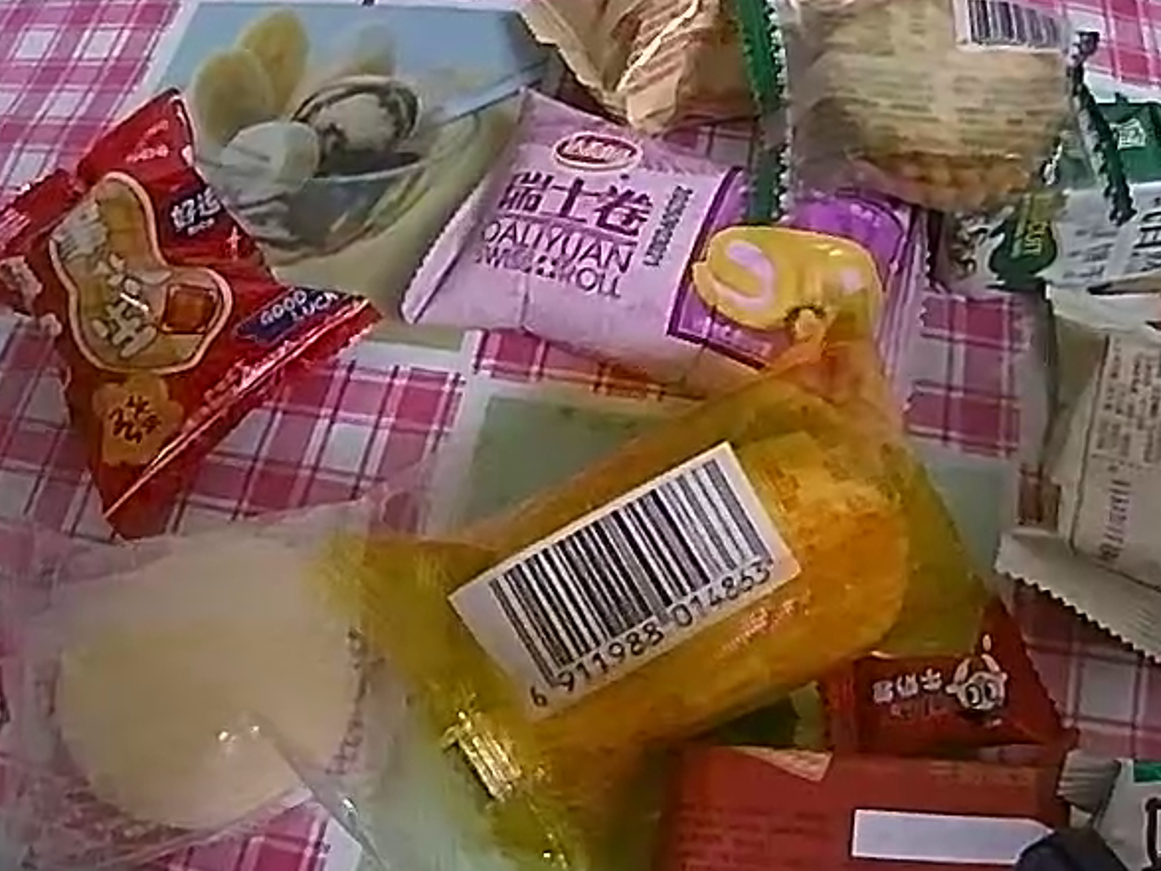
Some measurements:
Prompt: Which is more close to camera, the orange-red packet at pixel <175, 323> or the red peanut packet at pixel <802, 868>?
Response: the red peanut packet

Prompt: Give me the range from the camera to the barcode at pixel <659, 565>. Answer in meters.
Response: 0.188 m

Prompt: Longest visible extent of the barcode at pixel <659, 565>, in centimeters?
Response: 5.0 cm

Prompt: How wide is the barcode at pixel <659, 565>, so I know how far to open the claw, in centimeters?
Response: 2.4 cm

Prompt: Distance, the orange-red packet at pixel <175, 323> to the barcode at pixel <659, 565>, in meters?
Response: 0.120 m

